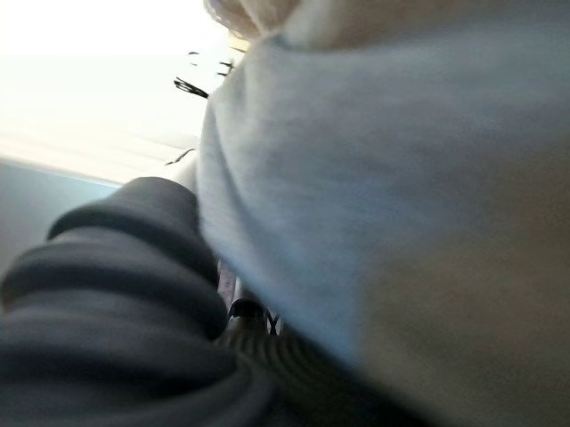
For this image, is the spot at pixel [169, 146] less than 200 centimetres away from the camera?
Yes
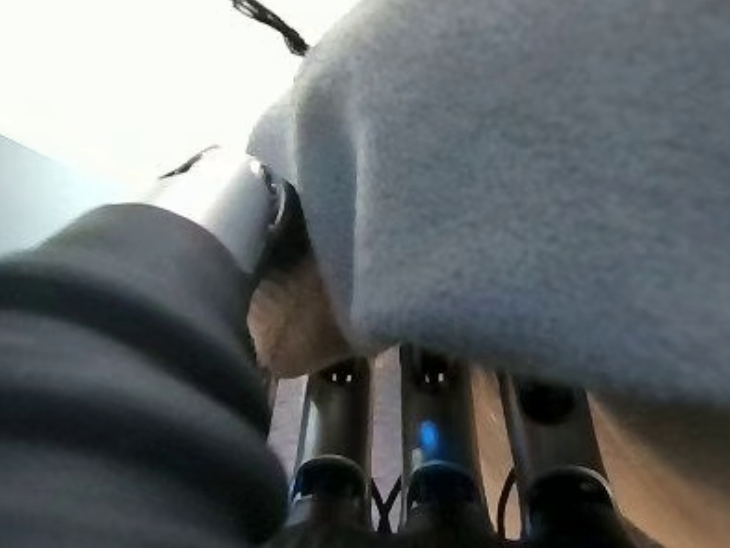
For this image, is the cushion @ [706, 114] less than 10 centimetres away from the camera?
Yes
